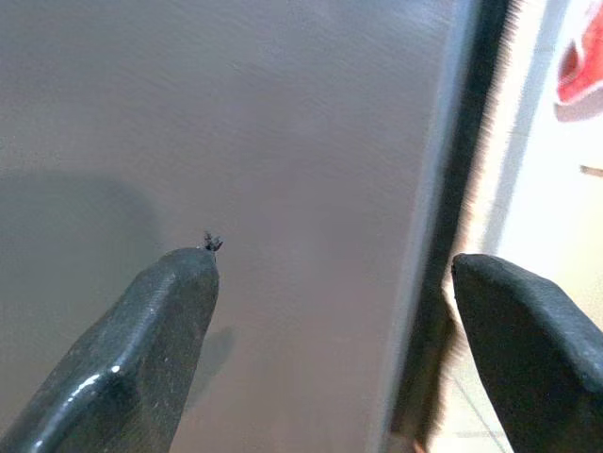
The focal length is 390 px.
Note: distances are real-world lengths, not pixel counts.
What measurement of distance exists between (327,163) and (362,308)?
0.09 meters

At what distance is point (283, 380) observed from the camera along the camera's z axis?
0.747 feet

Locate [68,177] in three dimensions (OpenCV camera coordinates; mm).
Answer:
(-101, -21, 166)

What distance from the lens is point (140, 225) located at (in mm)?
178

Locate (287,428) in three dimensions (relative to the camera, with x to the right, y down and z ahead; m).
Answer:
(-0.010, 0.128, 0.244)

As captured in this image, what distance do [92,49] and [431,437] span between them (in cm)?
29.7

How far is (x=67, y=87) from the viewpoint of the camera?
0.15 meters

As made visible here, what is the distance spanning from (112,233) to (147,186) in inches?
1.11

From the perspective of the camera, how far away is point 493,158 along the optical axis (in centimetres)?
20.3

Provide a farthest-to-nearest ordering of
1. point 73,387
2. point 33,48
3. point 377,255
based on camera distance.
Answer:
point 377,255, point 33,48, point 73,387

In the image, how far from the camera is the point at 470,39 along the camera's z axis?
17.6 centimetres

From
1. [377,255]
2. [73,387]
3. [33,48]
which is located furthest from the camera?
[377,255]

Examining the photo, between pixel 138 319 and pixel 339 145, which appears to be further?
pixel 339 145

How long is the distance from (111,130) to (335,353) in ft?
0.54

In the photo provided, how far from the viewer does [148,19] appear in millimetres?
149

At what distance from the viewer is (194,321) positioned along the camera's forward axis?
0.267 ft

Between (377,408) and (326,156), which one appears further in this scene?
(377,408)

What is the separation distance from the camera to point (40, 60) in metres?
0.15

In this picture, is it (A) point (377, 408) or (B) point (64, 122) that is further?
(A) point (377, 408)

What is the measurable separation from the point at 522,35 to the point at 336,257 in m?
0.14

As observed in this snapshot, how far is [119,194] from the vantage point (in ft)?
0.56

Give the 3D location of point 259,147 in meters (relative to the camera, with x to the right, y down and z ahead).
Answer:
(-0.020, -0.035, 0.174)
